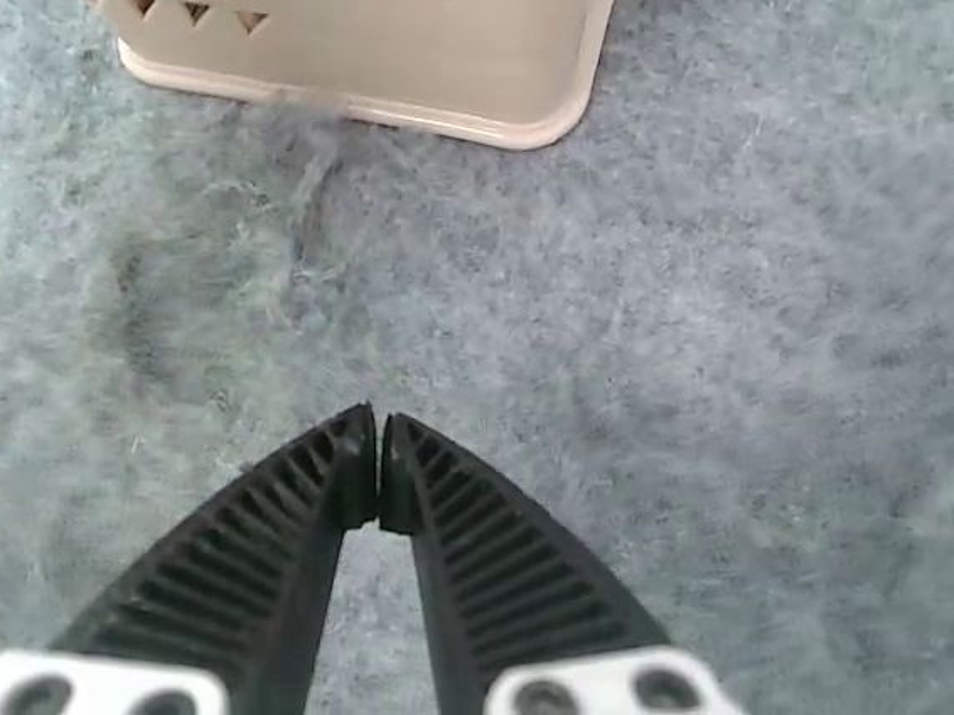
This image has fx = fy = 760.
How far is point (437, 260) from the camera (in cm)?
19.4
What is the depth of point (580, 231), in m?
0.192
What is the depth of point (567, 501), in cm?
17.2
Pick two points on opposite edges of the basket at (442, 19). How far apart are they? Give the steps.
Actual span ≈ 13.3 cm
Edge pixels: (112, 26), (605, 26)
Span in the image = 605 - 112 = 493 px
